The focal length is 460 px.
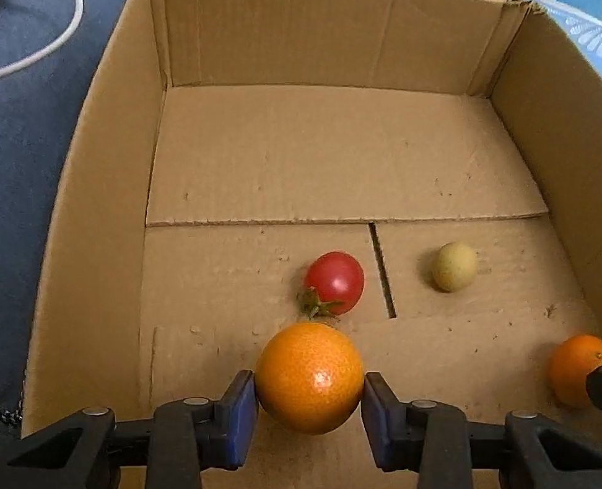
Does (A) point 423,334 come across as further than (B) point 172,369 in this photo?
Yes

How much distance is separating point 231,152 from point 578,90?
0.775 ft

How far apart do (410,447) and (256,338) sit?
0.142 m

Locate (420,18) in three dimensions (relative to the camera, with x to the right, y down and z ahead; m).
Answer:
(0.085, -0.165, 0.298)

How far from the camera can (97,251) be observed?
0.174 meters

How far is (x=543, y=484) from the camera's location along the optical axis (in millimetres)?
60

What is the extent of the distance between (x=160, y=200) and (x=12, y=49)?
0.127m

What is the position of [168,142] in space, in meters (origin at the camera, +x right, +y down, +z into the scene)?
(-0.089, -0.069, 0.295)

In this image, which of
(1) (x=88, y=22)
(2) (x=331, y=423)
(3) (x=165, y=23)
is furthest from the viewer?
(3) (x=165, y=23)

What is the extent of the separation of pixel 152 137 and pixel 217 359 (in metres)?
0.152

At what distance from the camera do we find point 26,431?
98 mm

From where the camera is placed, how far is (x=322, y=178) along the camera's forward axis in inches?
11.51

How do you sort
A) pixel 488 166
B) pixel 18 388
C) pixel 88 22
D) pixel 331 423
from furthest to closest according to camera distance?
pixel 488 166 → pixel 88 22 → pixel 18 388 → pixel 331 423

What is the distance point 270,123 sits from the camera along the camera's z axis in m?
0.315

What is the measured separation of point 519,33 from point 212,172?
25.6 centimetres

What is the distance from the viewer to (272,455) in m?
0.196

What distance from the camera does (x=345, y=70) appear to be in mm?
335

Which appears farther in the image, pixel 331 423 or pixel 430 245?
pixel 430 245

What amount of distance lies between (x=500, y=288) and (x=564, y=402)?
0.080 metres

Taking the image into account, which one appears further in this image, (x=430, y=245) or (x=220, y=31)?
(x=220, y=31)

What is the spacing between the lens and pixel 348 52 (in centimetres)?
32.1

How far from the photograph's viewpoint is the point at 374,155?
0.309 metres

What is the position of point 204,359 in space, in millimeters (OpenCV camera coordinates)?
(-48, 56, 218)
